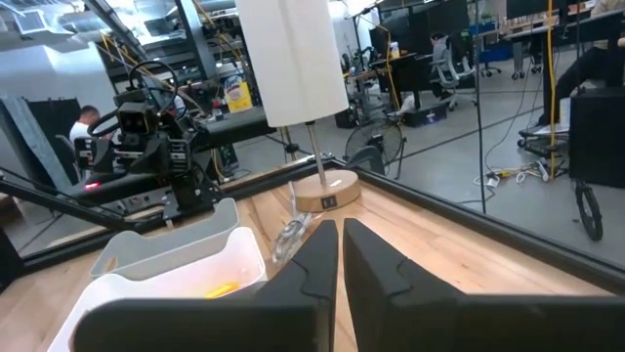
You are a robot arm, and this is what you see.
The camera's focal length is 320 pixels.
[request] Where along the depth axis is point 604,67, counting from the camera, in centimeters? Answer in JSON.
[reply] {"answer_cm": 247.1}
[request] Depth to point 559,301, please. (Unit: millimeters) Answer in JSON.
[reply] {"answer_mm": 35}
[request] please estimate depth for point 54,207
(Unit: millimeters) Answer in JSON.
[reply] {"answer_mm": 635}
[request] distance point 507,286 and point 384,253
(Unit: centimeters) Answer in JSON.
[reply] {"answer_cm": 32.3}
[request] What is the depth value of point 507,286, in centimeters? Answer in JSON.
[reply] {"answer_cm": 32.4}
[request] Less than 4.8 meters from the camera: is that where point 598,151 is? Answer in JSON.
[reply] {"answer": true}
